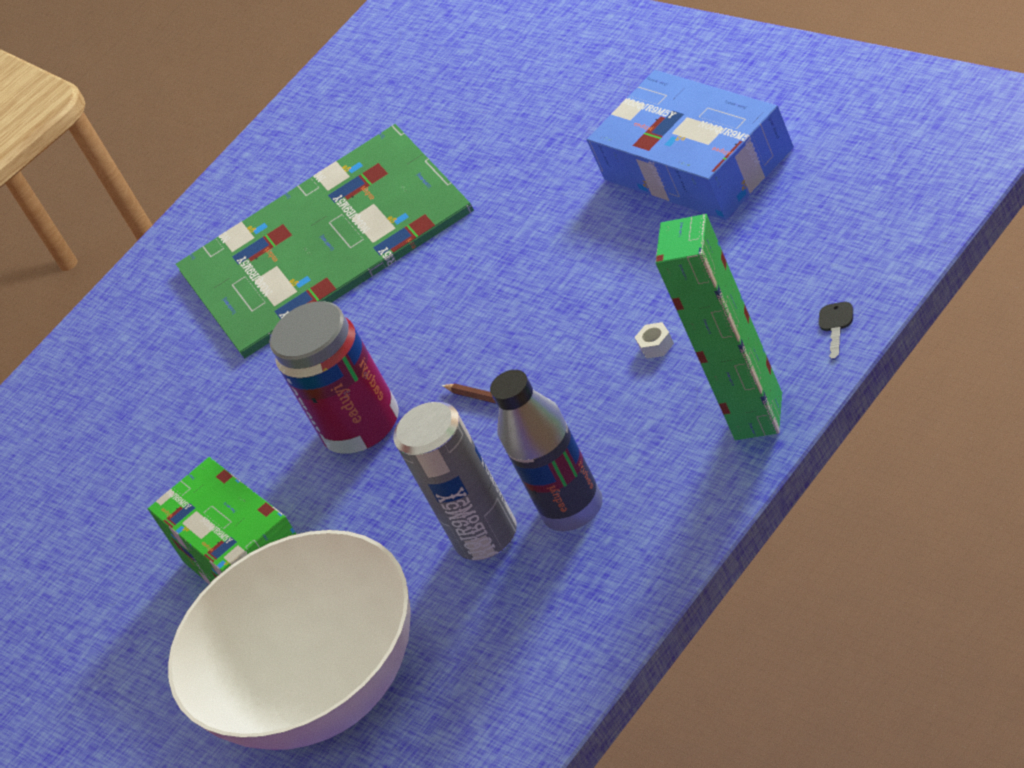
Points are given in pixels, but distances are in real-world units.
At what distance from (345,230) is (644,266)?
315 mm

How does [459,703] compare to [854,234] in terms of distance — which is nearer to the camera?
[459,703]

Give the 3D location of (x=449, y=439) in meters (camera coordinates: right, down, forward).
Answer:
(-0.047, 0.042, 2.051)

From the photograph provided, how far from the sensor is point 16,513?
2383mm

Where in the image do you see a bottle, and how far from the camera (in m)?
[544, 454], 2.069 m

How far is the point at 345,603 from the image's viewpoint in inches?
83.90

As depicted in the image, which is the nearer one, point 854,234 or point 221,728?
point 221,728

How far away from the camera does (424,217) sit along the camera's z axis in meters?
2.451

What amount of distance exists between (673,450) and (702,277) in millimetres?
192

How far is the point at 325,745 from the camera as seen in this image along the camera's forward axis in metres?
2.061

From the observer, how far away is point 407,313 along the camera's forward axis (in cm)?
238.1

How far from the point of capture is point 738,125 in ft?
7.599

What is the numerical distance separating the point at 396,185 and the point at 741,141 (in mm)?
359

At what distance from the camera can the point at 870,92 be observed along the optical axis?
93.04 inches

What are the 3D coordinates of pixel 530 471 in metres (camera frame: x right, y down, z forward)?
(0.014, 0.067, 2.082)

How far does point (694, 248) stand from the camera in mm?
1995

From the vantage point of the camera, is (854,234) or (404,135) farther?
(404,135)

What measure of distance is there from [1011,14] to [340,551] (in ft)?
6.055
